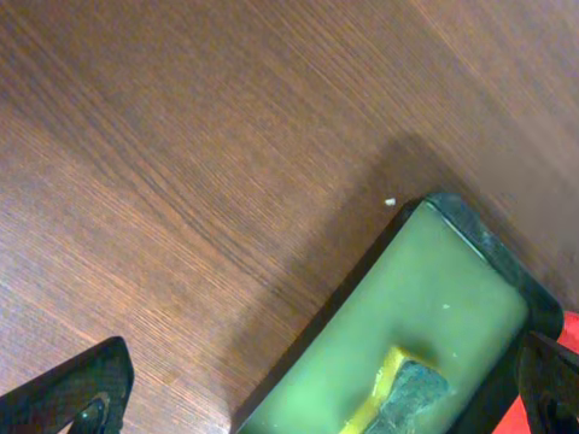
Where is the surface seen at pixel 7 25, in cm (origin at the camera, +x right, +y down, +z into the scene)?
(-18.9, -12.9, 28.2)

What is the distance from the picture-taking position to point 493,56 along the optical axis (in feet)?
1.16

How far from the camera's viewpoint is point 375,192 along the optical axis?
1.100 ft

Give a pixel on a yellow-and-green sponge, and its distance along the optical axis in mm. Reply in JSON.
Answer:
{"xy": [404, 392], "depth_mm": 317}

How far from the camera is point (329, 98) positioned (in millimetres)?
325

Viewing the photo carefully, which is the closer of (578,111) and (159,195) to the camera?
(159,195)

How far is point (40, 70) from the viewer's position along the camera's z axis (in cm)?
28.6

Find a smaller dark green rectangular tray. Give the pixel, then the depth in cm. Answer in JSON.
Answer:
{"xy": [446, 277], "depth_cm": 34.7}

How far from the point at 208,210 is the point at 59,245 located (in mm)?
105

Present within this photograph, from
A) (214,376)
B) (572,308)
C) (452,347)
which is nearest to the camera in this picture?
(214,376)

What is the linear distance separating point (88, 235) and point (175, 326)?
0.09m

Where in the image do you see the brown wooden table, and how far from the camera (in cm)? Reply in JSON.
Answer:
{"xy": [121, 181], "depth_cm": 29.9}

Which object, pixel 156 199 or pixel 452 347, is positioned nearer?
pixel 156 199

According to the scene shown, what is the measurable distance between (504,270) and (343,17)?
10.52 inches

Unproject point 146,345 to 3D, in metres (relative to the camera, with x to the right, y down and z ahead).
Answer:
(-0.107, 0.097, 0.307)

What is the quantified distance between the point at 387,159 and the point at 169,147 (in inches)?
7.03

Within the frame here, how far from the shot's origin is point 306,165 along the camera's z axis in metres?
0.32

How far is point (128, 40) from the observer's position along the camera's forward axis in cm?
29.5

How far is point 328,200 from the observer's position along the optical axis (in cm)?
32.8

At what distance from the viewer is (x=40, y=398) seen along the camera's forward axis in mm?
71
